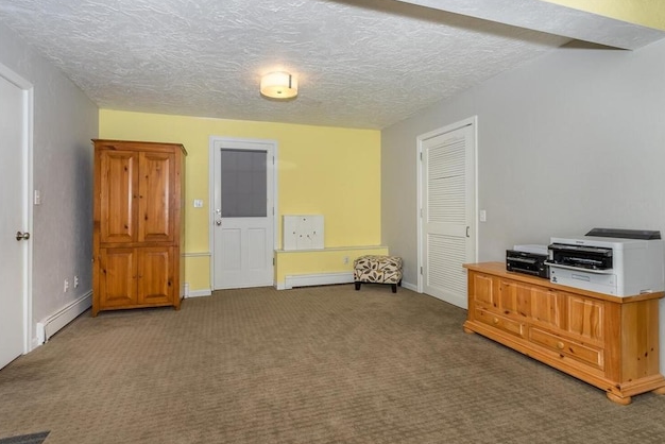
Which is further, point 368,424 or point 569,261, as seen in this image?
point 569,261

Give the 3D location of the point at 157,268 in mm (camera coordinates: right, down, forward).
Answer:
(-1906, 504, 3913)

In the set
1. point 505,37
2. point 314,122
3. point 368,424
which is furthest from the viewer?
point 314,122

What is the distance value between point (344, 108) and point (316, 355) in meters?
3.06

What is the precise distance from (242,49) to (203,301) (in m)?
2.96

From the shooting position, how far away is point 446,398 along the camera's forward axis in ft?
6.76

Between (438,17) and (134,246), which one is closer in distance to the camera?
(438,17)

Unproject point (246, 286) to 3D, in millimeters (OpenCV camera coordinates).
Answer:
(-1227, 922, 5142)

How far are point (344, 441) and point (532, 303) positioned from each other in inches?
66.4

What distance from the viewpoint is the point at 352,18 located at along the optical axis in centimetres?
242

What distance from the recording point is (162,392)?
7.07 ft

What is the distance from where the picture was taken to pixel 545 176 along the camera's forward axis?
2975 mm

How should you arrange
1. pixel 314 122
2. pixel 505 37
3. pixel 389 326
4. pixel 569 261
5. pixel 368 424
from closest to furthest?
pixel 368 424, pixel 569 261, pixel 505 37, pixel 389 326, pixel 314 122

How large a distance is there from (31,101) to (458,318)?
418cm

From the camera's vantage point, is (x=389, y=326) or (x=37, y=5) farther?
(x=389, y=326)

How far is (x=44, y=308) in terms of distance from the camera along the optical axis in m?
3.06

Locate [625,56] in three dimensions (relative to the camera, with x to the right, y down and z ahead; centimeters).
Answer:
(197, -111, 239)

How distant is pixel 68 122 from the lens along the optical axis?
3559mm

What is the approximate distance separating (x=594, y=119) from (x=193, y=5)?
2872 mm

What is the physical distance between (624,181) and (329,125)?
12.6ft

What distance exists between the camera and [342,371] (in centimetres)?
243

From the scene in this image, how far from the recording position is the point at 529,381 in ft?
7.39

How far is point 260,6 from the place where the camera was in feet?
7.47
